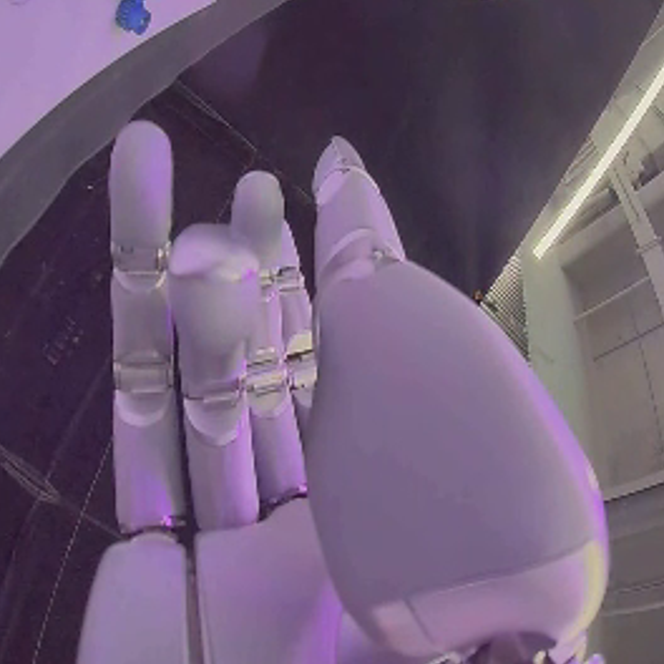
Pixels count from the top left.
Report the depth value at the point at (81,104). Its depth is about 20.4 cm.
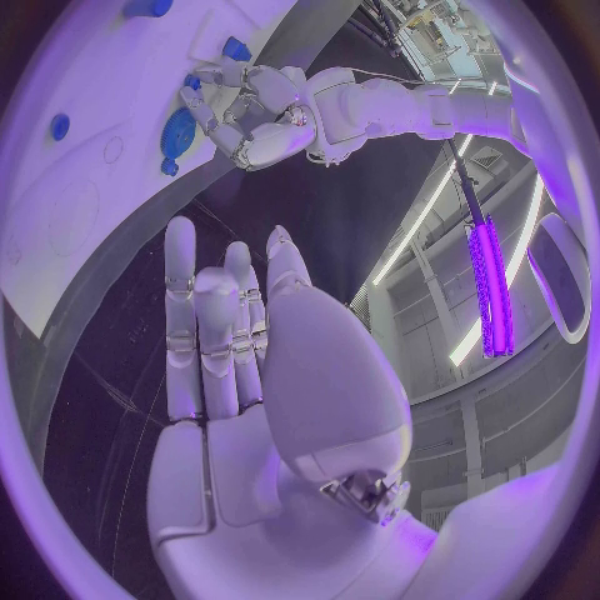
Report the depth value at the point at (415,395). Its depth is about 172.4 cm.
